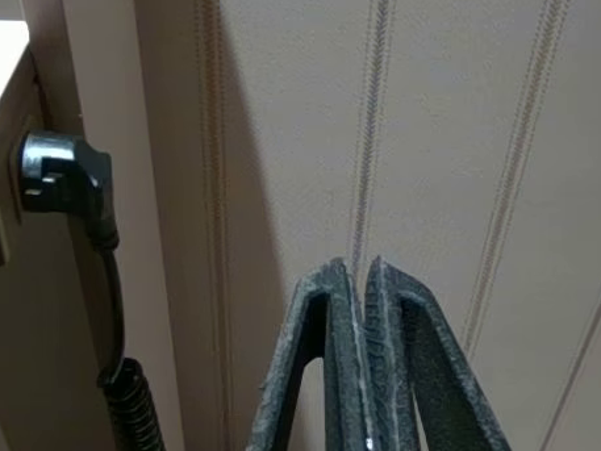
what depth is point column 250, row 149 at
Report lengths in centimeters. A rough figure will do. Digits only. 74
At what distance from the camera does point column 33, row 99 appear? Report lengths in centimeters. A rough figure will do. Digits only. 42
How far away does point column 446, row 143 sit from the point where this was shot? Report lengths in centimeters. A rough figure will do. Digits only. 74
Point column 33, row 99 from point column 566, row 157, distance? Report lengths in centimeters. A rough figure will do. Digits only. 50
